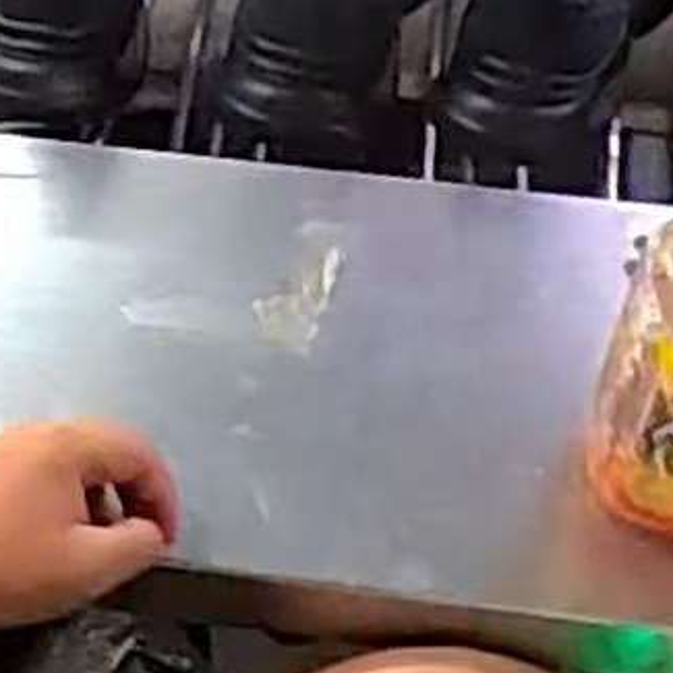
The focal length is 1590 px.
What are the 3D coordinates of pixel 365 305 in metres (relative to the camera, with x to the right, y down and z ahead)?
(0.014, -0.016, 0.796)

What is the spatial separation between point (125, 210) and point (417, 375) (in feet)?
0.583

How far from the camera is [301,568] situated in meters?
0.705

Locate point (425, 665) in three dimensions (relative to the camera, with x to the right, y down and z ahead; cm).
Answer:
(3.7, 13.9, 69.0)

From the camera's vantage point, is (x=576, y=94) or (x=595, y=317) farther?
(x=576, y=94)

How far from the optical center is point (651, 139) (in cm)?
149.6

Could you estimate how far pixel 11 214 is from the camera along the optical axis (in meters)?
0.815

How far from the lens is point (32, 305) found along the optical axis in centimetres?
77.6

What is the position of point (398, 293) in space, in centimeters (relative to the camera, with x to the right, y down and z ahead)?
(3.1, -2.2, 80.2)

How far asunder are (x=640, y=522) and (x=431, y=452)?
10.0 centimetres

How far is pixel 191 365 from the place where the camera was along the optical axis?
0.770m

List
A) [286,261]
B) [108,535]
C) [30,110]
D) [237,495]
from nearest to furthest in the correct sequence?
[108,535] → [237,495] → [286,261] → [30,110]

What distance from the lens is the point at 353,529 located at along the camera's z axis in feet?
2.374

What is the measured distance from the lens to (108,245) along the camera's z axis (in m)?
0.806

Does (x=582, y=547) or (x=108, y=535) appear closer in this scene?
(x=108, y=535)

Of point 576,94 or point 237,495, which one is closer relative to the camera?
point 237,495

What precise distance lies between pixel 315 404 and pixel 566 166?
24.3 cm

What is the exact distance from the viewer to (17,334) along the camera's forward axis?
76.6 cm

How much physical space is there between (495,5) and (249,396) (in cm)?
25.1

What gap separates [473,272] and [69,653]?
0.823 meters

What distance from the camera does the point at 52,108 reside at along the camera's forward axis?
89.6cm

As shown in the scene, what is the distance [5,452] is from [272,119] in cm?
30.9

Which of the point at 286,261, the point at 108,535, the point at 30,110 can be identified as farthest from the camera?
the point at 30,110
